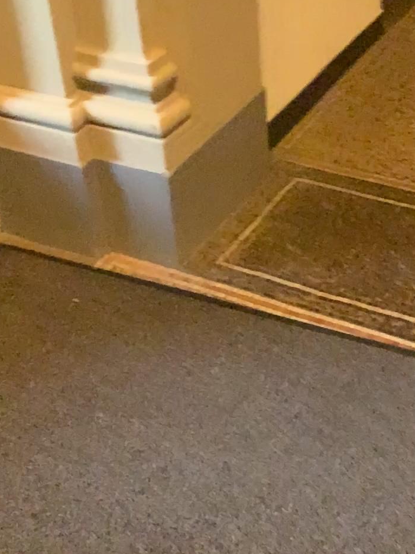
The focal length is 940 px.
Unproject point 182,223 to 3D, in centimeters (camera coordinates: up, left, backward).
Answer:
(14, 7, -250)

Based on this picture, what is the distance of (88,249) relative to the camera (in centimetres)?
251

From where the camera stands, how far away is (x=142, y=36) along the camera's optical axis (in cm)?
225

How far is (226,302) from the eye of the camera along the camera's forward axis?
2331 mm

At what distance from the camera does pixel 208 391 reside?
2078mm

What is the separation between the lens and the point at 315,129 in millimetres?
3029

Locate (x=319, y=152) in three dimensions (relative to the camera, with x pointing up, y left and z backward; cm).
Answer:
(39, -35, -292)

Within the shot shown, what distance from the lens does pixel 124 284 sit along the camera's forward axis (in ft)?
7.94

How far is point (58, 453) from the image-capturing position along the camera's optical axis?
1.96m

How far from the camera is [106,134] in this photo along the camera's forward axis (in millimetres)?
2364

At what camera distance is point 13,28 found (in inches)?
91.1

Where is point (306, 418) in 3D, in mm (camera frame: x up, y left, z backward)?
(-300, -210, -1989)
